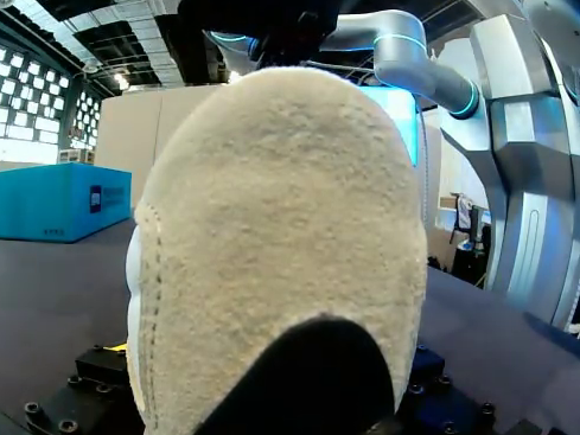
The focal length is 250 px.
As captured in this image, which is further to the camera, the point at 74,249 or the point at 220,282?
the point at 74,249

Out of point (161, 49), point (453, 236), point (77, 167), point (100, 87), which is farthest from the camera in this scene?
point (100, 87)

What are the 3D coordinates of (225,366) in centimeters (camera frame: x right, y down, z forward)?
(-1.1, 2.6, 3.7)

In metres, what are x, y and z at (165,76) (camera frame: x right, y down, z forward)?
(-2.579, -3.171, 4.355)

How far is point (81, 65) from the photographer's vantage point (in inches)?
128.04

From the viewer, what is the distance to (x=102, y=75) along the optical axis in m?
3.916

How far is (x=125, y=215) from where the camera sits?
595 mm

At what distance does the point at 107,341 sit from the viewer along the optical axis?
0.115 metres

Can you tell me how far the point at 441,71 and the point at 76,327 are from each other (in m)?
0.730

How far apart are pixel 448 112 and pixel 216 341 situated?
75.0 cm

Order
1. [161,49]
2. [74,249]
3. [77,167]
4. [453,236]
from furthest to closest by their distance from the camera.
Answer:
[161,49]
[453,236]
[77,167]
[74,249]

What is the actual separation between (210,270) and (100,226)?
1.791 ft

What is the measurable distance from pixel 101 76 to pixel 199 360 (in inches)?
264.50

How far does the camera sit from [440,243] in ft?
8.546

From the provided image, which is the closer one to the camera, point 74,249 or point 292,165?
point 292,165

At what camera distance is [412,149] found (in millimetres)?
1725

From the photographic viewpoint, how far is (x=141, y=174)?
2157mm

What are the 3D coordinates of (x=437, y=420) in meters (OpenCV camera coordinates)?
(0.043, 0.053, 0.043)

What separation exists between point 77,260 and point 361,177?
0.360 metres

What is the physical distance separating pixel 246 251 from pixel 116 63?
625.6cm

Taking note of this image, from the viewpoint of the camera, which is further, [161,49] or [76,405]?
[161,49]

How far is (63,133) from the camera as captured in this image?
3.581 m

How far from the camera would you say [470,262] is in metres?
1.964
